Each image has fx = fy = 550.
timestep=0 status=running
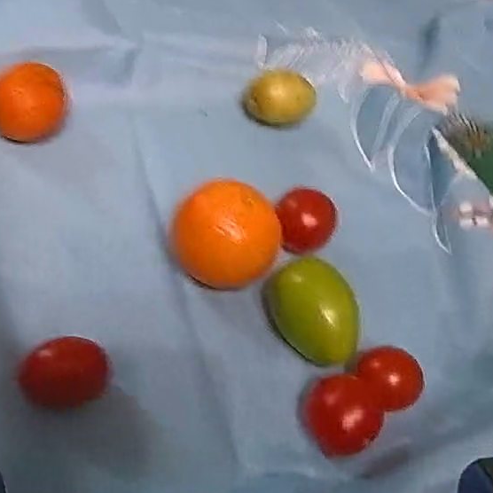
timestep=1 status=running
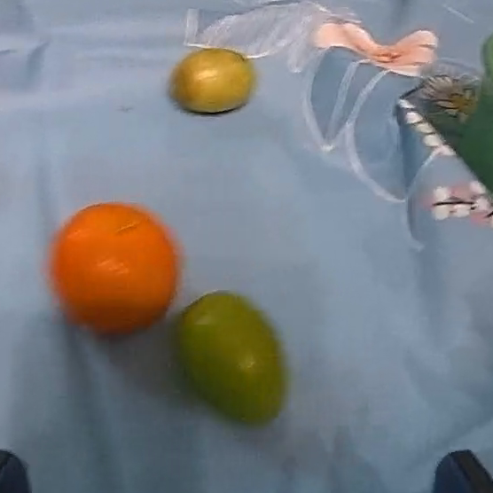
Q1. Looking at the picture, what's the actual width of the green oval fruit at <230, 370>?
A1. Just about 33 millimeters.

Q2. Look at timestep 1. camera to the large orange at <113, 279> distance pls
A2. Maybe 169 millimeters.

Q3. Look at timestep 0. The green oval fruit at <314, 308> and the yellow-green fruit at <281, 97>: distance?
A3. Looks like 160 millimeters.

